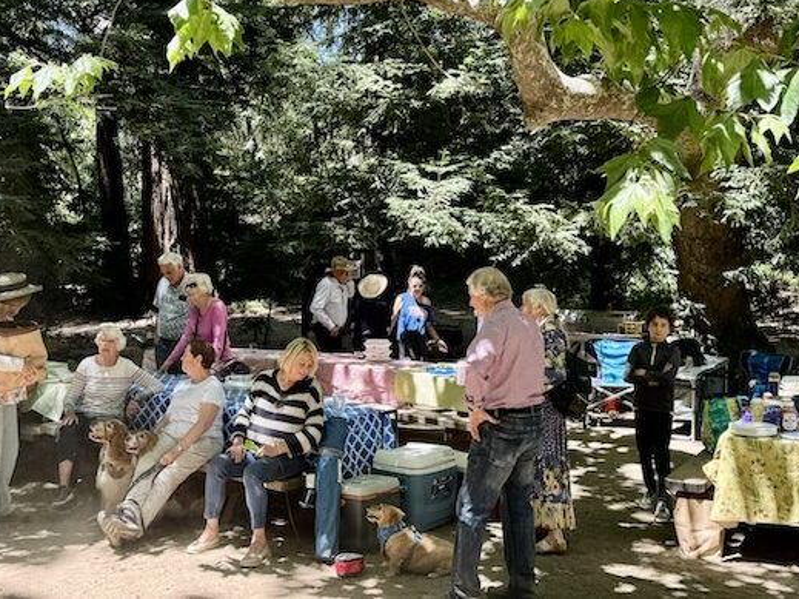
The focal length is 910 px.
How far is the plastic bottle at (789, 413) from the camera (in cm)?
512.1
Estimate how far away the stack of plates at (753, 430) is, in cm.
503.1
